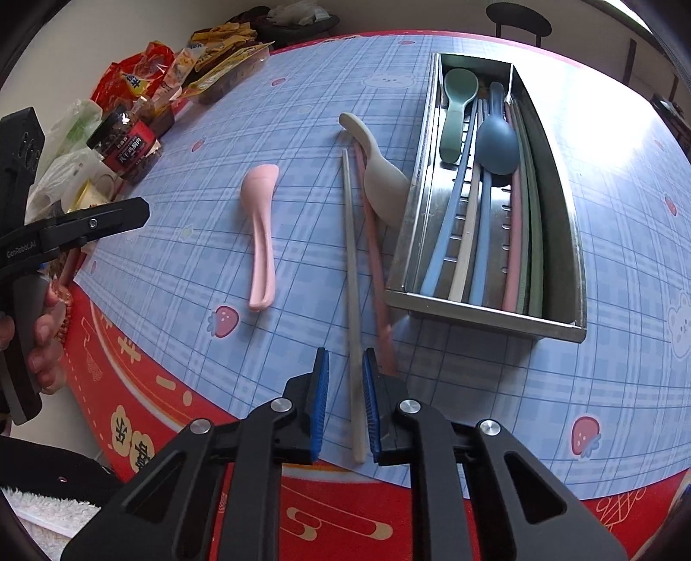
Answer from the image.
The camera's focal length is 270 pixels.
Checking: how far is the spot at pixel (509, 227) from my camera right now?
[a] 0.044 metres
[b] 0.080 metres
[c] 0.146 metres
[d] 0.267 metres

[c]

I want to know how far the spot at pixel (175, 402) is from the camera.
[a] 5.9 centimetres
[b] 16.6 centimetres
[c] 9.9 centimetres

[b]

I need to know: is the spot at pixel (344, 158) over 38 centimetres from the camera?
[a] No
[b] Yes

[a]

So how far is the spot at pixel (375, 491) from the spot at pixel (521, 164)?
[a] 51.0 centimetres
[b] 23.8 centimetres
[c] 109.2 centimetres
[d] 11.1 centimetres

[b]

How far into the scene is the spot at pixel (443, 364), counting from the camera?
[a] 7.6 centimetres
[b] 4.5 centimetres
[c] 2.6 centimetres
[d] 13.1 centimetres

[d]

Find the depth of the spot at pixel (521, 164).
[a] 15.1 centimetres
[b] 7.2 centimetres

[a]

